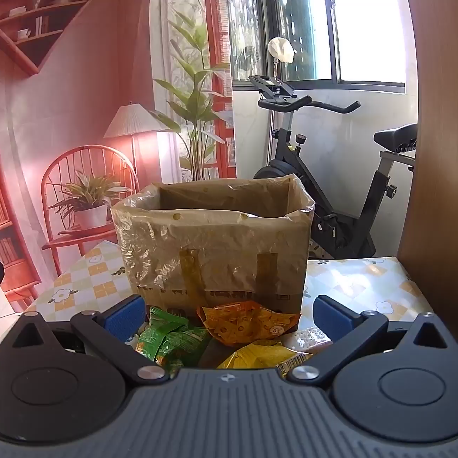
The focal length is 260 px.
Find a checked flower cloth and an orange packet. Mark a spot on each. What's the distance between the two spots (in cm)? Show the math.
Checked flower cloth: at (89, 282), depth: about 60.0 cm
Orange packet: at (247, 322), depth: about 32.8 cm
Offset in the image plane: about 38.1 cm
Depth offset = 60.0 - 32.8 = 27.2 cm
Distance = sqrt(offset in the image plane^2 + depth offset^2) = sqrt(38.1^2 + 27.2^2) = 46.8 cm
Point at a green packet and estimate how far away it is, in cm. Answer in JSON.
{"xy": [170, 338], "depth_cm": 34.4}
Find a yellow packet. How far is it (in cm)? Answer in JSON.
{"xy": [261, 356], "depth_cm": 29.1}
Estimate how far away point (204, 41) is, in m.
0.94
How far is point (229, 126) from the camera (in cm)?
117.2
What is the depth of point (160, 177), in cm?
107.3
